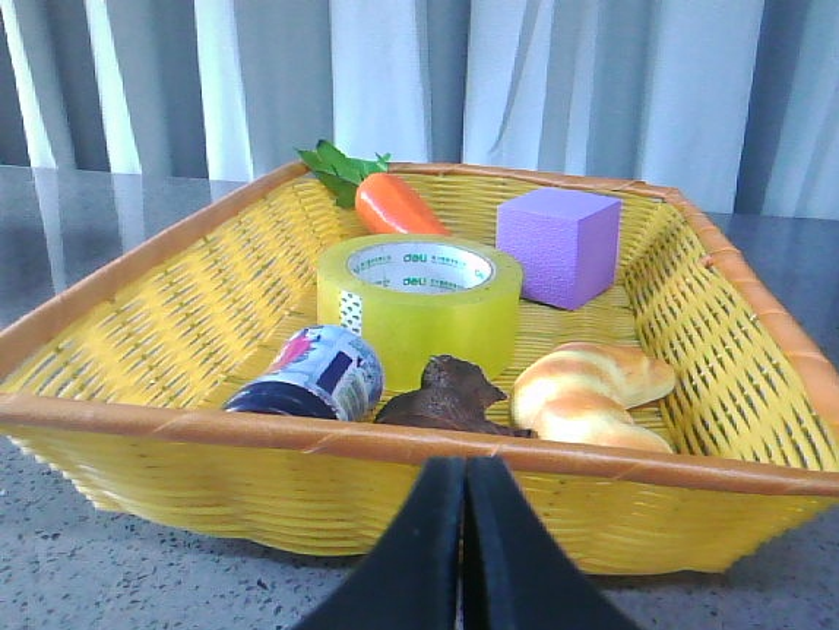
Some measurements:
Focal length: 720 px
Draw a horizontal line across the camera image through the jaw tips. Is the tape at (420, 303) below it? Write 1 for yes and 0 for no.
0.
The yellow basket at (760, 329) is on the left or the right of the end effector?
right
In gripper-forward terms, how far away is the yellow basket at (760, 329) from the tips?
About 19.2 cm, forward only.
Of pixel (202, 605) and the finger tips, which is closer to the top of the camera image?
The finger tips are nearer the top of the camera image than pixel (202, 605).
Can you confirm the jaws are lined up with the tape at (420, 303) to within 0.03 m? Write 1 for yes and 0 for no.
0
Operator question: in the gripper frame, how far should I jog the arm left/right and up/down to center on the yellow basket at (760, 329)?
The gripper should go 12.2 cm right and 3.5 cm down.
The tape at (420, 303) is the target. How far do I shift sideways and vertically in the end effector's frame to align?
The in-plane displacement from the gripper axis to the tape at (420, 303) amounts to 2.5 cm left and 3.4 cm down.
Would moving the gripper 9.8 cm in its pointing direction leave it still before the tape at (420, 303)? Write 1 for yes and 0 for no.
1
